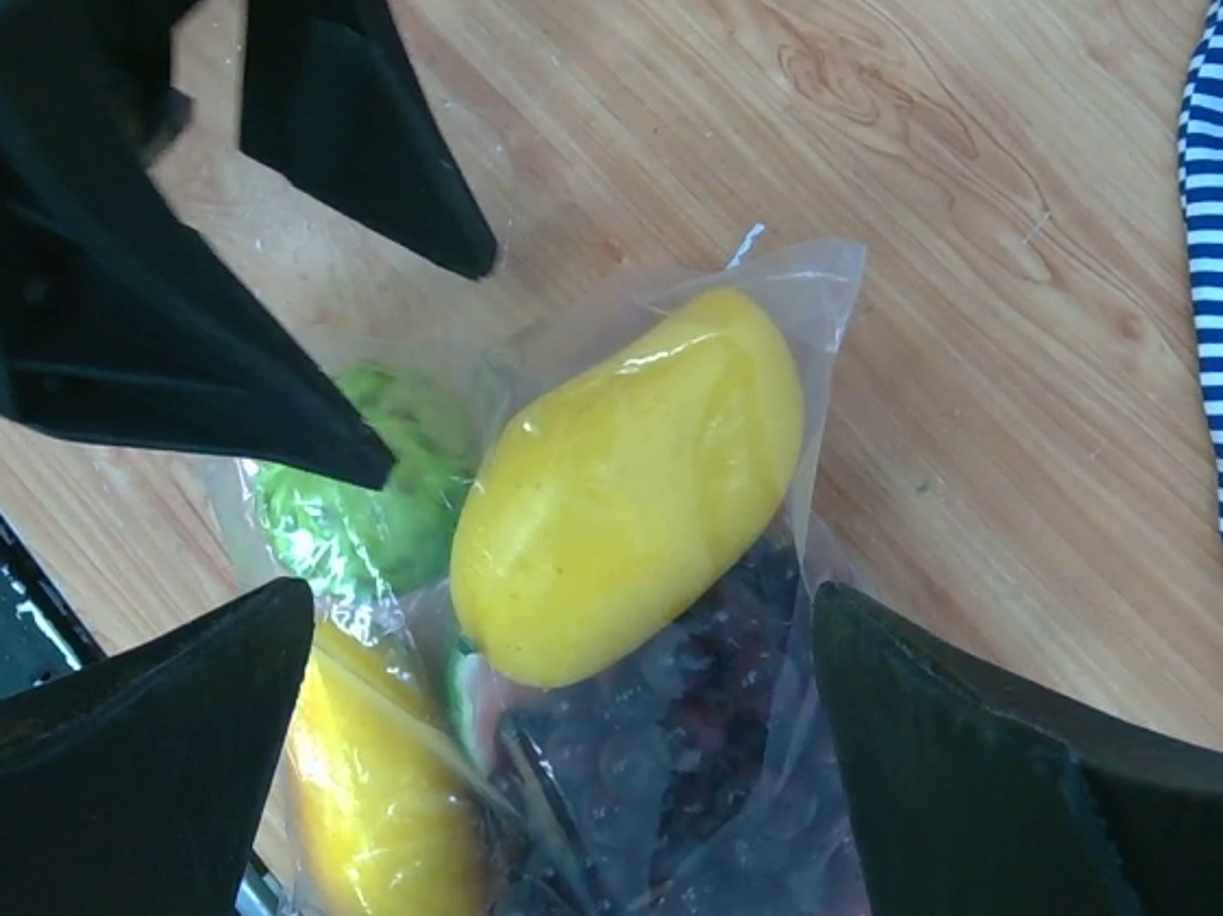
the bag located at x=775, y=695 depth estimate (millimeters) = 213
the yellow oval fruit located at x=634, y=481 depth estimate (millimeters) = 208
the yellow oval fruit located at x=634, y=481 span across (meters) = 0.064
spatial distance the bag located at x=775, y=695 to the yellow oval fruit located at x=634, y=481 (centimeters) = 6.5
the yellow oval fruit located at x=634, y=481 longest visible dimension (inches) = 4.4
